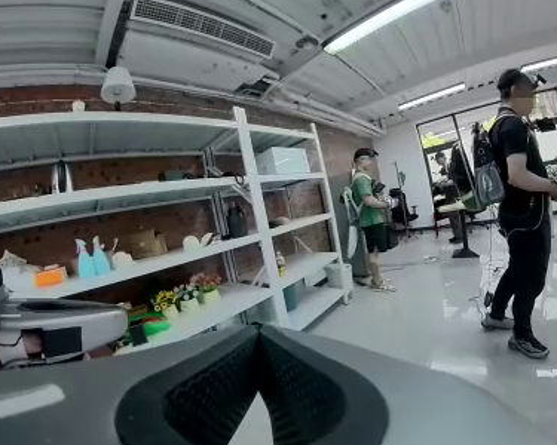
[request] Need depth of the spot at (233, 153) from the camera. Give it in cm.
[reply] 221
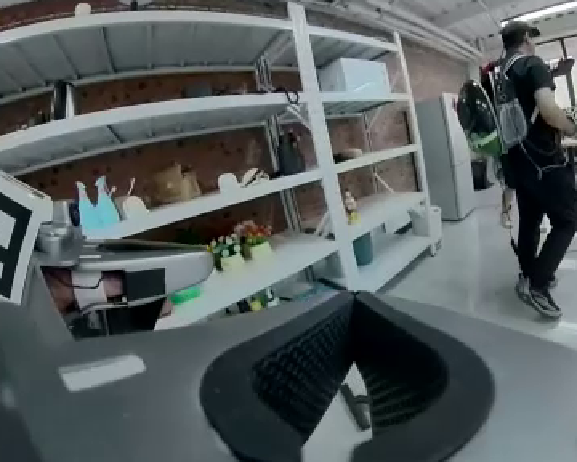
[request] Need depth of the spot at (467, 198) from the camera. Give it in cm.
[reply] 231
